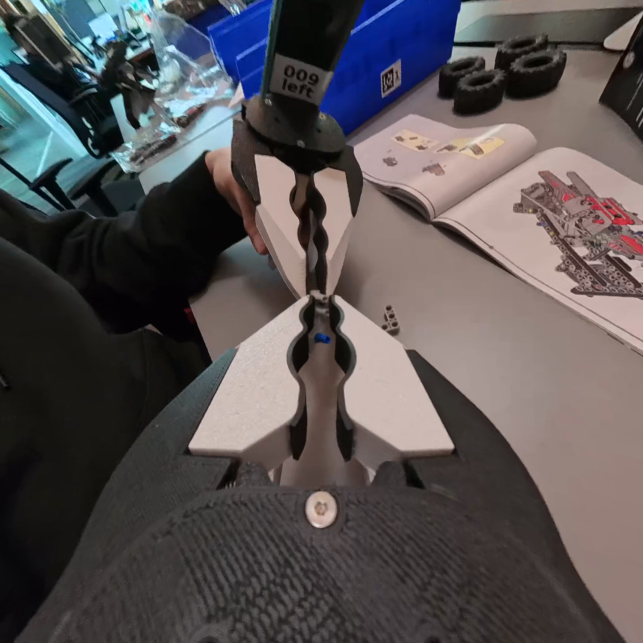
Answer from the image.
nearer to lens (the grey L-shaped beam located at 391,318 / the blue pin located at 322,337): The blue pin.
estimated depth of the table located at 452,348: 19cm.
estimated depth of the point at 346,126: 39cm.
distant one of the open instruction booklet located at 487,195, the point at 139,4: The point at 139,4.
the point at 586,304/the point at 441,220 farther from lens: The point at 441,220.
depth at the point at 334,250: 16cm.
